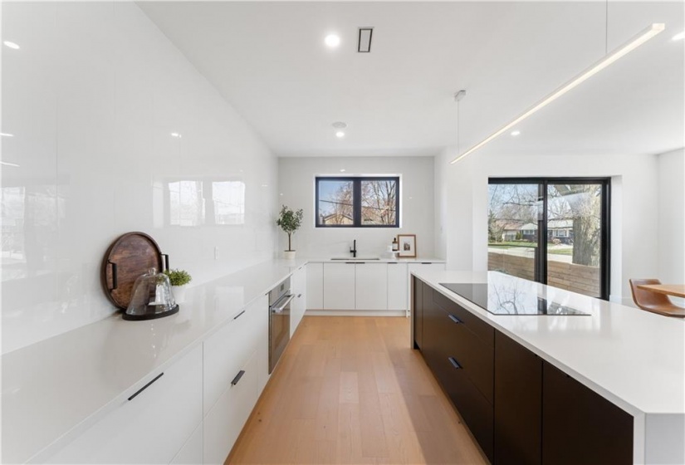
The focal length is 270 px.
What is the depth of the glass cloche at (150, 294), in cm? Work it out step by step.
Endpoints: (125, 310), (178, 309)
Real span ≈ 26.7 cm
Span in pixels = √((178 − 125)² + (310 − 309)²) = 53 px
Depth = focal length × real span / span in pixels = 270 × 26.7 / 53 = 136.0 cm
